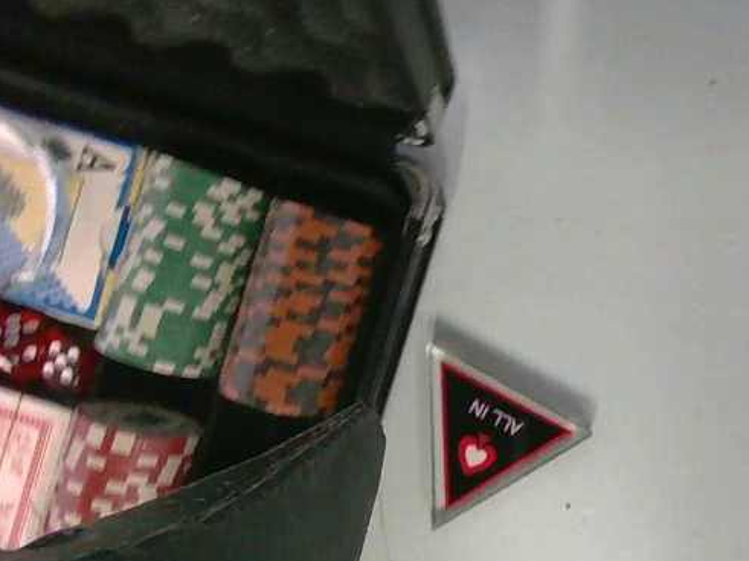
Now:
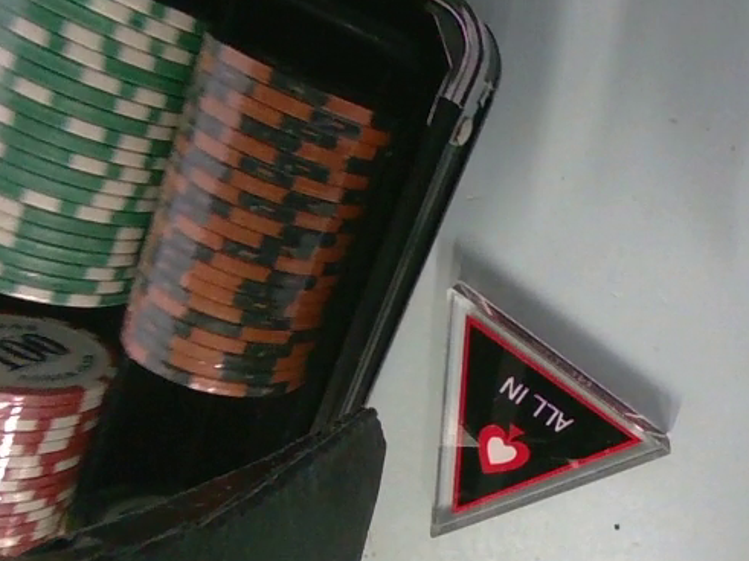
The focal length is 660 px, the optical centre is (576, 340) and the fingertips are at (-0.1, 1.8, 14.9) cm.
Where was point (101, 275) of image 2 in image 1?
[203, 354]
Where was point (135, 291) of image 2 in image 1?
[228, 355]
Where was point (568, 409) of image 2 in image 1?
[517, 417]
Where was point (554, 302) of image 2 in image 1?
[499, 346]
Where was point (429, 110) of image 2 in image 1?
[404, 225]
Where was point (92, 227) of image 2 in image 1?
[200, 323]
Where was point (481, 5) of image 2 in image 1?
[427, 165]
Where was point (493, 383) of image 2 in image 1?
[464, 407]
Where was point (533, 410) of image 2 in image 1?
[494, 421]
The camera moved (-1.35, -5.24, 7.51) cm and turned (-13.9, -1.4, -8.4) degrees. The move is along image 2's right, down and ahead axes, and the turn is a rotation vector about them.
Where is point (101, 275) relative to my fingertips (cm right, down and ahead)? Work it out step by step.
In image 1: (203, 354)
Lens distortion: small
Without the rotation = (203, 354) rotated by (13.9, 1.4, 8.4) degrees = (225, 137)
Shift in y = 137 - 275 = -138 px
Pixels from centre = 137 - 340 = -203 px
Depth = (focal length * move down - pixels from centre * move ahead) / shift = (660 * (-5.24) - (-203) * 7.51) / (-138) = (-3458.4 - (-1524.53)) / (-138) = -1933.87 / (-138) = 14.0 cm
Right of the camera ≈ -10.2 cm
Down from the camera ≈ -1.4 cm
From the fingertips = (right, down, depth) - fingertips = (-10.2, -1.4, 14.0) - (-0.1, 1.8, 14.9) = (-10.1, -3.2, -0.9) cm
Between the fingers? no
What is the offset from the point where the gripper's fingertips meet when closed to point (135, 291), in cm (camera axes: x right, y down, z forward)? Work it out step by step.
In image 1: (228, 355)
Lens distortion: small
Without the rotation = (228, 355) rotated by (13.9, 1.4, 8.4) degrees = (251, 142)
Shift in y = 142 - 291 = -149 px
Pixels from centre = 142 - 340 = -198 px
Depth = (focal length * move down - pixels from centre * move ahead) / shift = (660 * (-5.24) - (-198) * 7.51) / (-149) = (-3458.4 - (-1486.98)) / (-149) = -1971.42 / (-149) = 13.2 cm
Right of the camera ≈ -9.0 cm
Down from the camera ≈ -1.0 cm
From the fingertips = (right, down, depth) - fingertips = (-9.0, -1.0, 13.2) - (-0.1, 1.8, 14.9) = (-8.9, -2.8, -1.7) cm
Between the fingers? no
